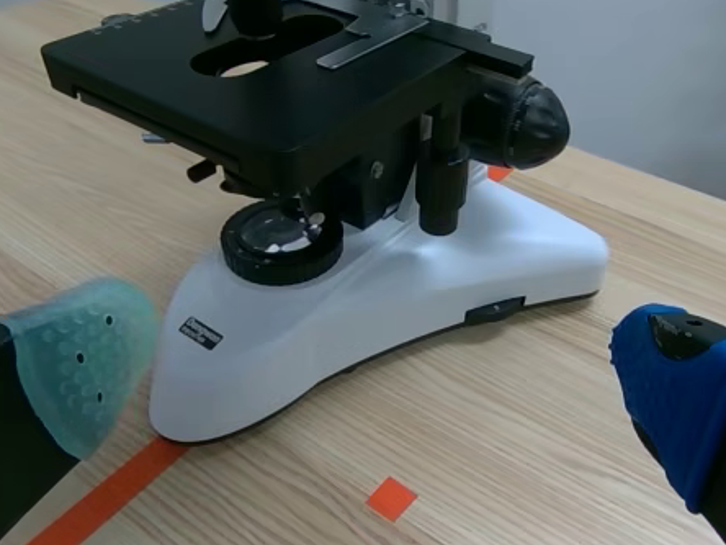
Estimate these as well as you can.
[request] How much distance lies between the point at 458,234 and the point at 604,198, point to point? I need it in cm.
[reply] 21.4 cm
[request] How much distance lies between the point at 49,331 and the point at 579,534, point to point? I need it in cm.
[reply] 28.8 cm
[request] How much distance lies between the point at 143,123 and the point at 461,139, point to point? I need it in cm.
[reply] 17.7 cm
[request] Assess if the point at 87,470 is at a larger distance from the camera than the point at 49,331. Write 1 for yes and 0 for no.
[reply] 1
